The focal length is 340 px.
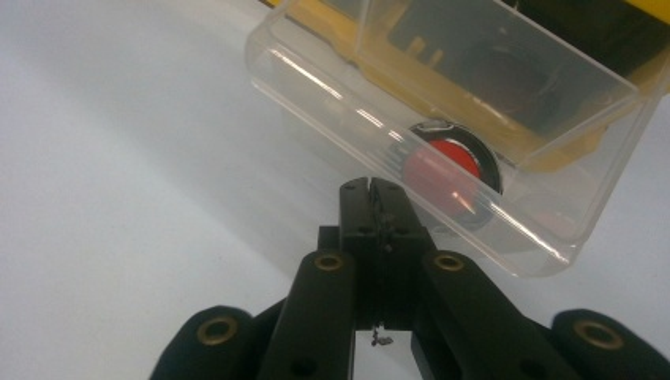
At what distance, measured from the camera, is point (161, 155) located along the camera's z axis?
0.202 m

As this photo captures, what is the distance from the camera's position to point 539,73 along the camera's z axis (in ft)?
0.537

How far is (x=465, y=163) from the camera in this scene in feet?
0.584

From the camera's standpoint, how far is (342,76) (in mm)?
231

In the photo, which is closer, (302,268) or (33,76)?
(302,268)

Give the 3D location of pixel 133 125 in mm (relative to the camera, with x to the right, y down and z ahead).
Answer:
(-121, -38, 206)

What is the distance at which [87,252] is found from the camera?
18.1 cm

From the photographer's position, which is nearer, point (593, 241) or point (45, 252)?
point (45, 252)

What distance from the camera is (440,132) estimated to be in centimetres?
18.1

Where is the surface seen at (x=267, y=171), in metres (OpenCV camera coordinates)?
(-0.040, -0.010, 0.205)

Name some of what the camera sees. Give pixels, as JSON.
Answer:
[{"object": "clear plastic drawer", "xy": [466, 119]}]

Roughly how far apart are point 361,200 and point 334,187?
103 millimetres

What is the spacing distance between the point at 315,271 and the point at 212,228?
0.136m

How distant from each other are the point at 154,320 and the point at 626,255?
0.895 feet

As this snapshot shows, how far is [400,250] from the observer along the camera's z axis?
0.080 meters

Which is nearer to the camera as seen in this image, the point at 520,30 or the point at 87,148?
the point at 520,30

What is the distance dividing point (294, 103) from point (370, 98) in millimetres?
124

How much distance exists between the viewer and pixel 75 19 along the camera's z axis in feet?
0.740
